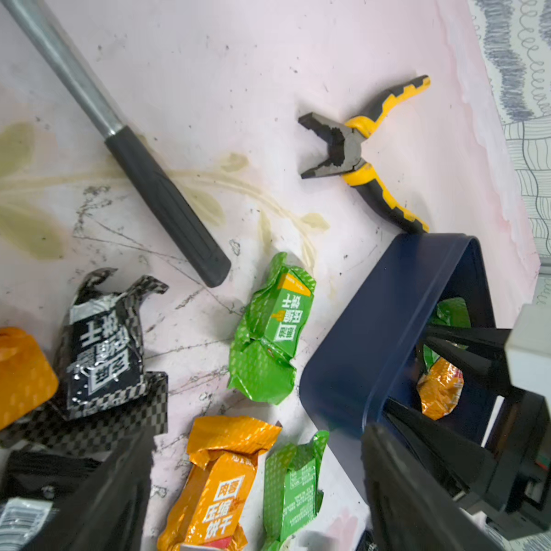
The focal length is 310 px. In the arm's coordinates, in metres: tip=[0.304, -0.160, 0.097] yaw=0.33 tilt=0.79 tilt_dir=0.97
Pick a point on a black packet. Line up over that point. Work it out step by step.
Black packet: pixel (97, 366)
Spot straight below the gripper: (168, 376)
Gap right in the picture ≈ -0.033 m
Gap up in the picture ≈ 0.014 m
Picture right, in the arm's axes = (cos(yaw), sin(yaw)) = (cos(0.33), sin(0.33)) = (0.946, 0.324)
Picture up, in the arm's axes = (-sin(yaw), cos(yaw)) = (-0.324, 0.946)
Move = gap right * picture right + gap up * picture up = -0.033 * (0.946, 0.324) + 0.014 * (-0.324, 0.946) = (-0.036, 0.003) m
Goal = tip + move = (0.304, -0.160) + (-0.036, 0.003) = (0.268, -0.157) m
Length of the move = sqrt((-0.036)^2 + 0.003^2) = 0.036 m
Lined up to begin with (within 0.02 m)? 0.036 >= 0.02, so no
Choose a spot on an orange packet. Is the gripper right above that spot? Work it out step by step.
Orange packet: pixel (229, 442)
Spot straight below the gripper: (168, 376)
Gap right in the picture ≈ 0.031 m
Gap up in the picture ≈ -0.039 m
Picture right, in the arm's axes = (cos(yaw), sin(yaw)) = (cos(0.33), sin(0.33)) = (0.946, 0.324)
Picture up, in the arm's axes = (-sin(yaw), cos(yaw)) = (-0.324, 0.946)
Move = gap right * picture right + gap up * picture up = 0.031 * (0.946, 0.324) + (-0.039) * (-0.324, 0.946) = (0.042, -0.027) m
Goal = tip + move = (0.304, -0.160) + (0.042, -0.027) = (0.346, -0.187) m
Length of the move = sqrt(0.042^2 + (-0.027)^2) = 0.050 m
Lined up (within 0.02 m)? 0.050 >= 0.02, so no
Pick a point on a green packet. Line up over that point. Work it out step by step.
Green packet: pixel (278, 311)
Spot straight below the gripper: (168, 376)
Gap right in the picture ≈ 0.061 m
Gap up in the picture ≈ 0.024 m
Picture right, in the arm's axes = (cos(yaw), sin(yaw)) = (cos(0.33), sin(0.33)) = (0.946, 0.324)
Picture up, in the arm's axes = (-sin(yaw), cos(yaw)) = (-0.324, 0.946)
Move = gap right * picture right + gap up * picture up = 0.061 * (0.946, 0.324) + 0.024 * (-0.324, 0.946) = (0.050, 0.042) m
Goal = tip + move = (0.304, -0.160) + (0.050, 0.042) = (0.354, -0.118) m
Length of the move = sqrt(0.050^2 + 0.042^2) = 0.065 m
Lined up to begin with (within 0.02 m)? 0.065 >= 0.02, so no
